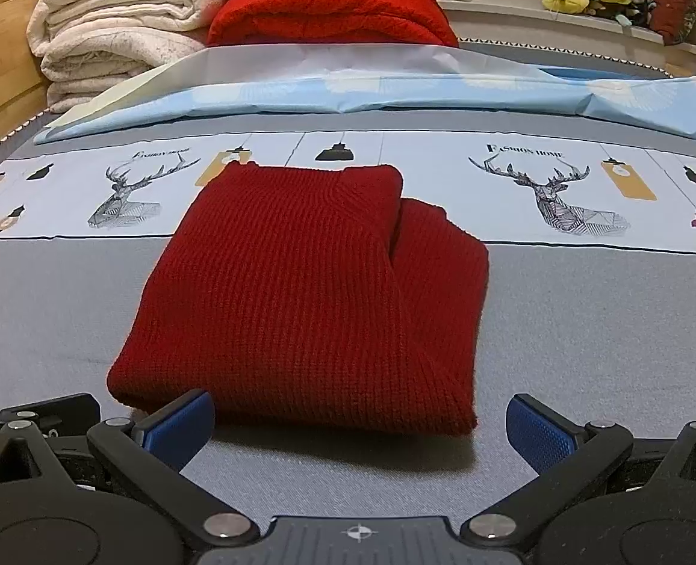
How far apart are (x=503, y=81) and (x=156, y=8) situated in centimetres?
87.3

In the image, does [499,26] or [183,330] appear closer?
[183,330]

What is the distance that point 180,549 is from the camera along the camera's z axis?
0.051 metres

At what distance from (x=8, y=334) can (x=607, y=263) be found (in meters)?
0.682

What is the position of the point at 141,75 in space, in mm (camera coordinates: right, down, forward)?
(-498, -498, 921)

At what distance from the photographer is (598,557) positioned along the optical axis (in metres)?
0.045

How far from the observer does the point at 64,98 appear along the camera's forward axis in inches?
41.70

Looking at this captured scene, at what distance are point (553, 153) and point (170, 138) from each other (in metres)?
0.691

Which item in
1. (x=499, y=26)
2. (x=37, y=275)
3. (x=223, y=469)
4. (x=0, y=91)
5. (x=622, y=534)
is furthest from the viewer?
(x=499, y=26)

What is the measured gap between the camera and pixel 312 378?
0.266m

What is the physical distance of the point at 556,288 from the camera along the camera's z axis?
0.412m

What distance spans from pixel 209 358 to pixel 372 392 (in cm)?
11.0

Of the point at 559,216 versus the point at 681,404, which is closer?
the point at 681,404

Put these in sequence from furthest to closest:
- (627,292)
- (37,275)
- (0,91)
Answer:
(0,91) → (37,275) → (627,292)

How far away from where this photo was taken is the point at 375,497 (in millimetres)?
269

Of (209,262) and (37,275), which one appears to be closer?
(209,262)

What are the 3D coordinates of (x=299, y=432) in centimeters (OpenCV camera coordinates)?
(-3.6, 10.8, 31.3)

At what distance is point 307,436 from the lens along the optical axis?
1.017 feet

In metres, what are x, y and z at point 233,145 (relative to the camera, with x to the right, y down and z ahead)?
(-0.196, -0.234, 0.731)

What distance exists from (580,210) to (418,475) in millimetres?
412

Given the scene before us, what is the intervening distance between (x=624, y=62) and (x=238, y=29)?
124.3 centimetres

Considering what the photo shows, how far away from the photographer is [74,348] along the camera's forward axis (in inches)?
15.36

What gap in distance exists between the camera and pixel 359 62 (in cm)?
92.7
